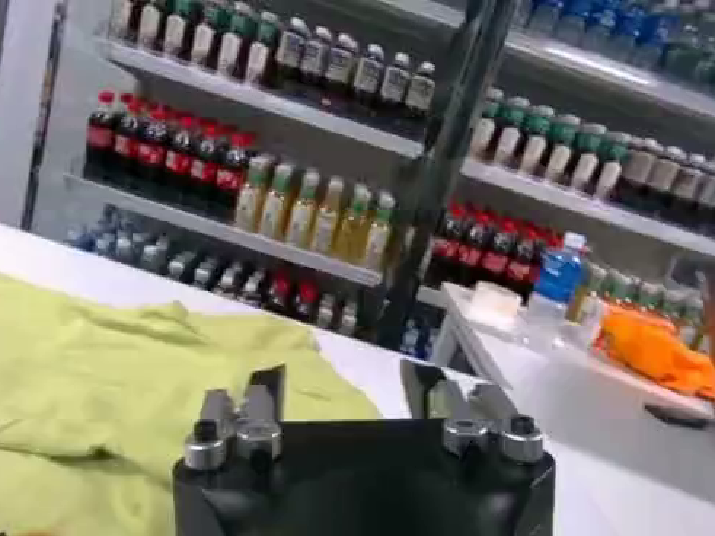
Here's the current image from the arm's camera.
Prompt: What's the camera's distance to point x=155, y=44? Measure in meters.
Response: About 1.231 m.

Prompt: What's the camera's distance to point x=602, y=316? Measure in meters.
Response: About 1.001 m.

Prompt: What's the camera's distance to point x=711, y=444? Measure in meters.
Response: About 0.656 m.

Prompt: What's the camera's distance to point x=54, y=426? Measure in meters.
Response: About 0.280 m.

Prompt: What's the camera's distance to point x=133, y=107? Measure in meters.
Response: About 1.250 m.

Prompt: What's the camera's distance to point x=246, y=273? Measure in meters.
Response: About 1.434 m.

